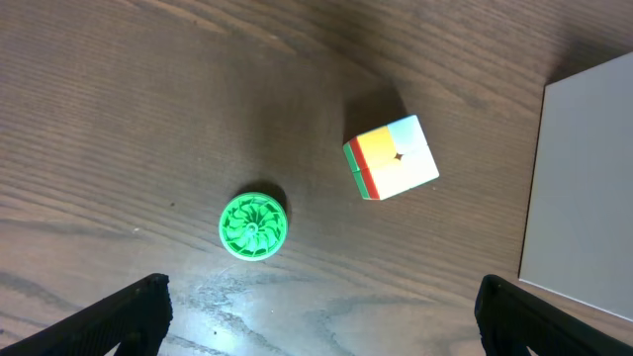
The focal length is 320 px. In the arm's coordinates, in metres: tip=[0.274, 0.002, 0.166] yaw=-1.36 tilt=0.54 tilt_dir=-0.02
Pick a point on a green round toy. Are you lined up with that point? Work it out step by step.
Green round toy: at (253, 224)
Where the gripper would land: (287, 233)
Gap right in the picture ~ -0.027 m
Gap up in the picture ~ 0.009 m
Picture right, in the arm's axes = (cos(yaw), sin(yaw)) = (cos(-1.36), sin(-1.36)) = (0.209, -0.978)
Picture up, in the arm's axes = (-sin(yaw), cos(yaw)) = (0.978, 0.209)
Move = gap right * picture right + gap up * picture up = -0.027 * (0.209, -0.978) + 0.009 * (0.978, 0.209) = (0.003, 0.028) m
New position = tip + move = (0.274, 0.002) + (0.003, 0.028) = (0.277, 0.030) m
Distance to move = sqrt(0.003**2 + 0.028**2) = 0.028 m
Lined up (within 0.02 m)? 0.028 >= 0.02, so no
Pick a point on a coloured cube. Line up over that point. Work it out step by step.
Coloured cube: at (392, 157)
Where the gripper would land: (287, 233)
Gap right in the picture ~ 0.071 m
Gap up in the picture ~ 0.059 m
Picture right, in the arm's axes = (cos(yaw), sin(yaw)) = (cos(-1.36), sin(-1.36)) = (0.209, -0.978)
Picture up, in the arm's axes = (-sin(yaw), cos(yaw)) = (0.978, 0.209)
Move = gap right * picture right + gap up * picture up = 0.071 * (0.209, -0.978) + 0.059 * (0.978, 0.209) = (0.073, -0.057) m
New position = tip + move = (0.274, 0.002) + (0.073, -0.057) = (0.347, -0.055) m
Distance to move = sqrt(0.073**2 + (-0.057)**2) = 0.093 m
Lined up to begin with (within 0.02 m)? 0.093 >= 0.02, so no
